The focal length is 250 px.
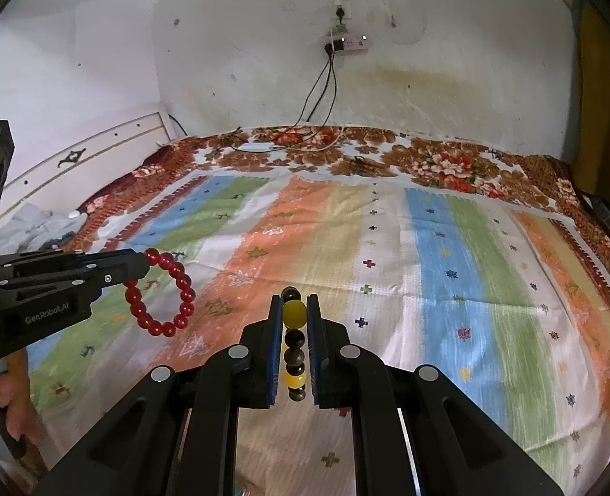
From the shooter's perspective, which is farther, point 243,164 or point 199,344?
point 243,164

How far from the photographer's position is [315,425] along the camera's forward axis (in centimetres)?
19.8

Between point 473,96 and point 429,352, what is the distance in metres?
0.998

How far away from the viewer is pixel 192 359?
0.849 feet

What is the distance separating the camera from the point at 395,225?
1.579ft

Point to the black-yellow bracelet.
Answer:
(293,345)

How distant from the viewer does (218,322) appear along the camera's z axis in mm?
309

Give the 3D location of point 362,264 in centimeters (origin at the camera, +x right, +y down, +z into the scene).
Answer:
(9.0, 2.6, 38.8)

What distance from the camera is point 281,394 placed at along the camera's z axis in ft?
0.747

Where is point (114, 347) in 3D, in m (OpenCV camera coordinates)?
(-0.255, 0.136, 0.247)

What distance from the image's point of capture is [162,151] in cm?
96.7

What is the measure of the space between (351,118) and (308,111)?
182 mm

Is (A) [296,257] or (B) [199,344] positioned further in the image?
(A) [296,257]

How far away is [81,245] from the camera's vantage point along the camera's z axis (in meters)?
0.465

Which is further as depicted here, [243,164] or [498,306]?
[243,164]

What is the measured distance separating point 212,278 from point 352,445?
30.8cm

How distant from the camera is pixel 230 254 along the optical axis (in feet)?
1.409

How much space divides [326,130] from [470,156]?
1.916 feet
